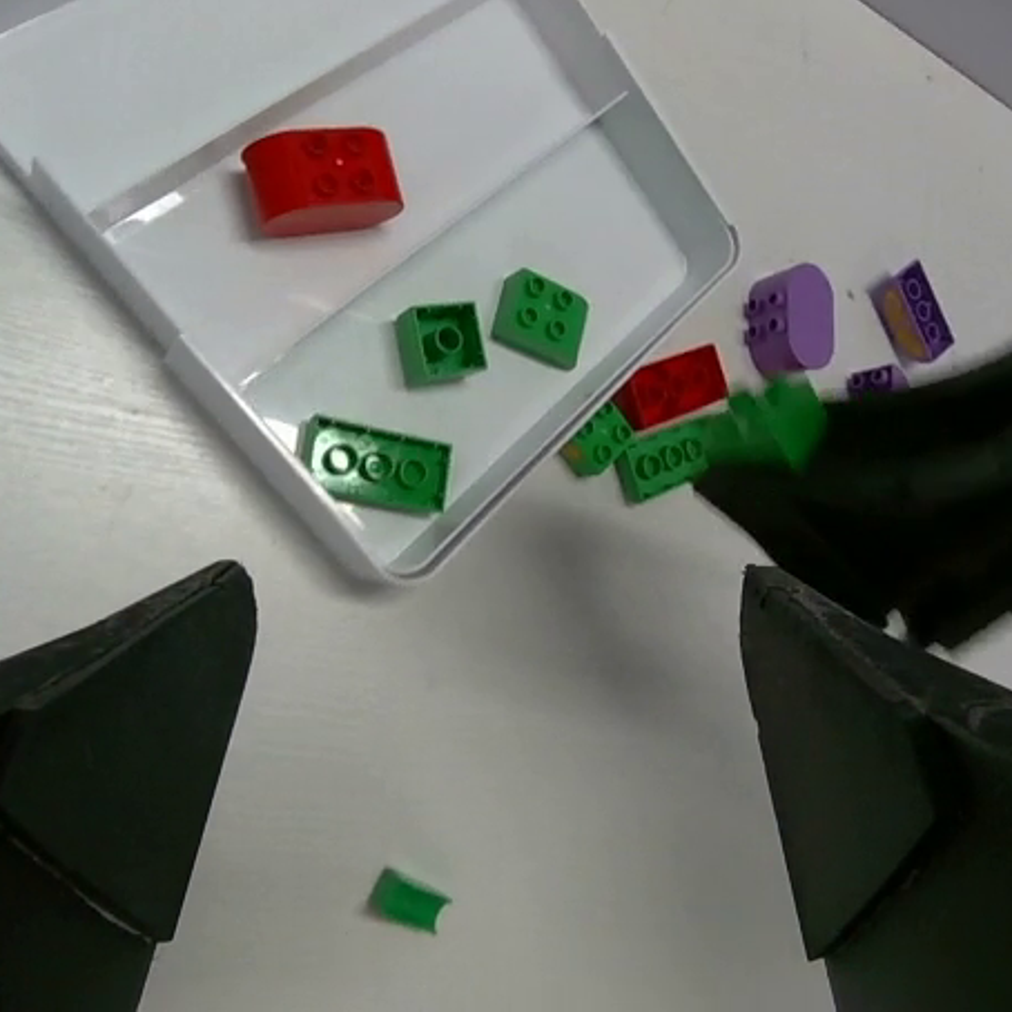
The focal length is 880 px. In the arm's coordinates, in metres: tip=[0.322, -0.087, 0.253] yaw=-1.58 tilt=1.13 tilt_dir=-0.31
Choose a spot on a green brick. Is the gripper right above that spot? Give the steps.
Green brick: pixel (440, 337)
Spot straight below the gripper: (195, 604)
Offset right in the picture ≈ 0.096 m
Offset up in the picture ≈ 0.122 m
Picture right, in the arm's axes = (cos(yaw), sin(yaw)) = (cos(-1.58), sin(-1.58)) = (-0.009, -1.000)
Picture up, in the arm's axes = (-sin(yaw), cos(yaw)) = (1.000, -0.009)
Move = offset right × picture right + offset up × picture up = 0.096 × (-0.009, -1.000) + 0.122 × (1.000, -0.009) = (0.121, -0.097) m
Goal = tip + move = (0.322, -0.087) + (0.121, -0.097) = (0.443, -0.184) m
Distance to move = √(0.121² + (-0.097)²) = 0.155 m
Lined up (within 0.02 m)? 0.155 ≥ 0.02, so no
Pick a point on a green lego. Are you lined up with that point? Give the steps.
Green lego: pixel (538, 322)
Spot straight below the gripper: (195, 604)
Offset right in the picture ≈ 0.140 m
Offset up in the picture ≈ 0.134 m
Picture right, in the arm's axes = (cos(yaw), sin(yaw)) = (cos(-1.58), sin(-1.58)) = (-0.009, -1.000)
Picture up, in the arm's axes = (-sin(yaw), cos(yaw)) = (1.000, -0.009)
Move = offset right × picture right + offset up × picture up = 0.140 × (-0.009, -1.000) + 0.134 × (1.000, -0.009) = (0.133, -0.141) m
Goal = tip + move = (0.322, -0.087) + (0.133, -0.141) = (0.455, -0.228) m
Distance to move = √(0.133² + (-0.141)²) = 0.194 m
Lined up (within 0.02 m)? 0.194 ≥ 0.02, so no
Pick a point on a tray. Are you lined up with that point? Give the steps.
Tray: pixel (119, 65)
Spot straight below the gripper: (195, 604)
Offset right in the picture ≈ -0.046 m
Offset up in the picture ≈ 0.216 m
Picture right, in the arm's axes = (cos(yaw), sin(yaw)) = (cos(-1.58), sin(-1.58)) = (-0.009, -1.000)
Picture up, in the arm's axes = (-sin(yaw), cos(yaw)) = (1.000, -0.009)
Move = offset right × picture right + offset up × picture up = -0.046 × (-0.009, -1.000) + 0.216 × (1.000, -0.009) = (0.216, 0.044) m
Goal = tip + move = (0.322, -0.087) + (0.216, 0.044) = (0.538, -0.043) m
Distance to move = √(0.216² + 0.044²) = 0.220 m
Lined up (within 0.02 m)? 0.220 ≥ 0.02, so no
